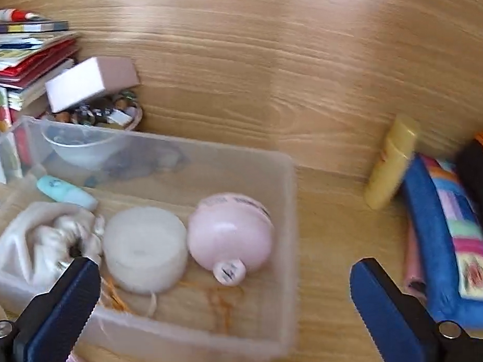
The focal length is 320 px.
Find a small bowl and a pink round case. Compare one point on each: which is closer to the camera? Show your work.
Small bowl: at (83, 140), depth ≈ 27.5 cm
Pink round case: at (228, 229), depth ≈ 21.3 cm
Depths: 21.3 < 27.5
Closer to the camera: pink round case
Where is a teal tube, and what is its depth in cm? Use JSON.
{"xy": [67, 193], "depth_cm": 27.7}
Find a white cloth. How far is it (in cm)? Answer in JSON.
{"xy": [40, 239], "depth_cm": 19.2}
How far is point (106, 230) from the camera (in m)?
0.230
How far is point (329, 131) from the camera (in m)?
0.333
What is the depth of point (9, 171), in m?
0.255
